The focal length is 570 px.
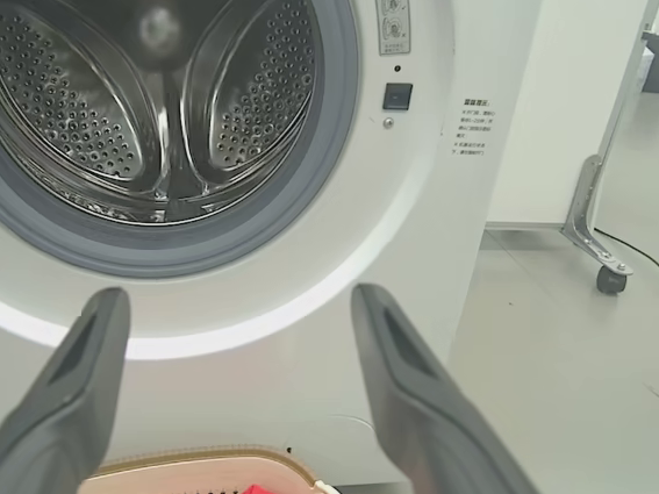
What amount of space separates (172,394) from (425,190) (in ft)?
1.036

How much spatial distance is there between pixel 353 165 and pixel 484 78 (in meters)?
0.121

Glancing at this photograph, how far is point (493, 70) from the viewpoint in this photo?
470 millimetres

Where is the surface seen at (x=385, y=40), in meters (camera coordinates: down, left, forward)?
(-0.161, -0.043, 0.452)

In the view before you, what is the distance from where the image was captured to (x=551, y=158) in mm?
1360

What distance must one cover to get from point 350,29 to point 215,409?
0.393 metres

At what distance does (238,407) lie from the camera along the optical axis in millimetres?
596

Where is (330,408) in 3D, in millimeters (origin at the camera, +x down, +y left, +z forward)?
(177, -1, 635)

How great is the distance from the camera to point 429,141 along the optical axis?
0.491 metres

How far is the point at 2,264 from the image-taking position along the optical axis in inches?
17.93

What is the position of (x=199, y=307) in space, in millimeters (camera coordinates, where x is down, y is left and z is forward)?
(56, 119, 516)

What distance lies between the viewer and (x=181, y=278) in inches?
20.17

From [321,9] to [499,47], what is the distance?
141 millimetres

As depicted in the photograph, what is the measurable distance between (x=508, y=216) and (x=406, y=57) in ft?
3.337

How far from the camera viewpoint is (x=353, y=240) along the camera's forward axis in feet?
1.703

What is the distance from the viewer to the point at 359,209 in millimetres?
508

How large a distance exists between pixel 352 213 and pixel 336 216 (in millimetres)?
14

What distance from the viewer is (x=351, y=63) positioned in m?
0.453
